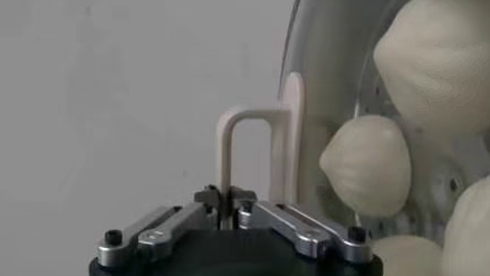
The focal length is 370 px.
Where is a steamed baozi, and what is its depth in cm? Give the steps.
Location: (365, 165)
Opposite edges: (345, 123), (397, 212)
Span in pixels = √((397 − 345)² + (212 − 123)²) = 103 px
Actual span ≈ 7.1 cm
Distance = focal length × actual span / span in pixels = 370 × 7.1 / 103 = 25.5 cm
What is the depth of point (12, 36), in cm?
50.1
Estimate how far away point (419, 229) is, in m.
0.25
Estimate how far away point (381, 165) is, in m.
0.25
